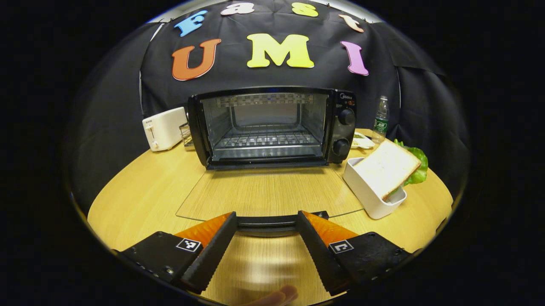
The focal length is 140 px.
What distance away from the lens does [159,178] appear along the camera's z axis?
253 millimetres

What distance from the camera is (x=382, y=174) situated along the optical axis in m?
0.185

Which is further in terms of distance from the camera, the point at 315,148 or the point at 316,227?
the point at 315,148

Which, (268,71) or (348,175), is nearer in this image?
(348,175)

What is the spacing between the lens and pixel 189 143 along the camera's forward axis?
39.6cm

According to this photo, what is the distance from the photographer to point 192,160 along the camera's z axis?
333 millimetres

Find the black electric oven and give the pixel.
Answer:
(272, 125)

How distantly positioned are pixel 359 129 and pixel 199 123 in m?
0.654

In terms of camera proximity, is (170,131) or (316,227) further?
(170,131)

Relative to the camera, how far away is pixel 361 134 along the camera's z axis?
1.428 ft

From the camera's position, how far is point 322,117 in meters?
0.246

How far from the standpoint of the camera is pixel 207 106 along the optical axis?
22.6cm

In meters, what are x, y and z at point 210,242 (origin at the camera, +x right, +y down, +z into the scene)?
(-0.045, 0.073, 0.076)

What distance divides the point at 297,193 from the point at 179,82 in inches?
30.71

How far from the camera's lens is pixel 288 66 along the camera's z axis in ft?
1.637

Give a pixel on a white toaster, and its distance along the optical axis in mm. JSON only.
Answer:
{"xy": [164, 127], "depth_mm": 365}

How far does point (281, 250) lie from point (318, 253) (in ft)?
0.257

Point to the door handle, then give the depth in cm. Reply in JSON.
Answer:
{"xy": [280, 220], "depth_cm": 14.4}

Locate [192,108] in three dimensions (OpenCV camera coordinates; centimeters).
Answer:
(-14.4, -10.0, 20.6)

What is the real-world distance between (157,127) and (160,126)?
0.047ft

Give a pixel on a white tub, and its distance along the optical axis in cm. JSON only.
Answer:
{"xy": [368, 197], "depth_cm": 16.4}

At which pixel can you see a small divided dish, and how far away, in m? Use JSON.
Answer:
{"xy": [361, 142], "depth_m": 0.372}

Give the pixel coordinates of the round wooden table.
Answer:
[141,195]
